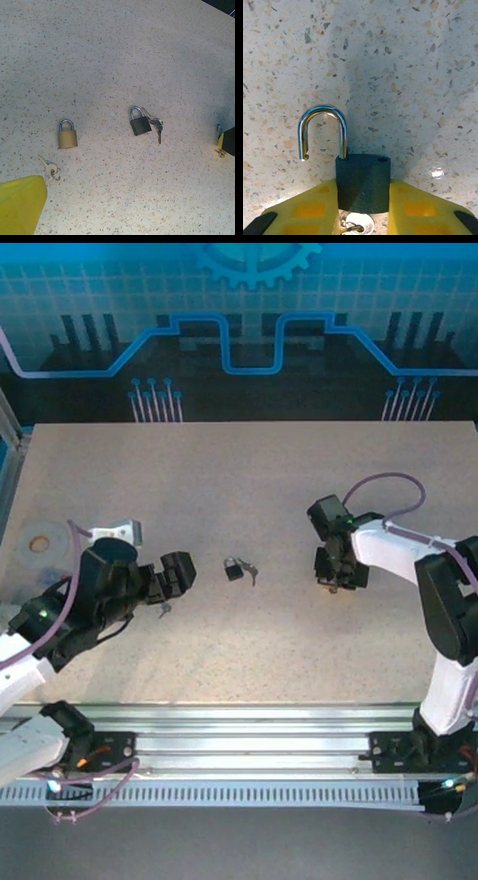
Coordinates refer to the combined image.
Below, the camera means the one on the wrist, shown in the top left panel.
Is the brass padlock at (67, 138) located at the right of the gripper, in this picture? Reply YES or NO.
NO.
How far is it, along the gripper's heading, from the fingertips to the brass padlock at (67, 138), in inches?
6.1
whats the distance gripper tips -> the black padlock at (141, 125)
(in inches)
9.3
